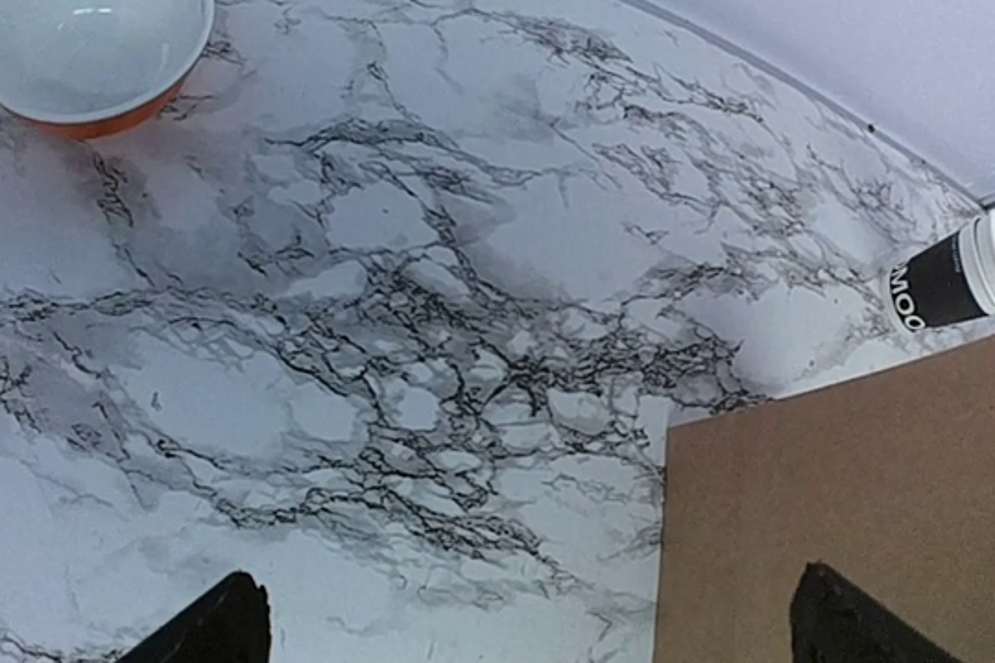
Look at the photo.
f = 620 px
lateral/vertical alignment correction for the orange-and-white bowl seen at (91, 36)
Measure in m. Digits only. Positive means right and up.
[-0.222, 0.100]
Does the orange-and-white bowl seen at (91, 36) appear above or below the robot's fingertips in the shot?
above
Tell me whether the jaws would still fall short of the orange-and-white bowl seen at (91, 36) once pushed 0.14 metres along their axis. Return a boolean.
true
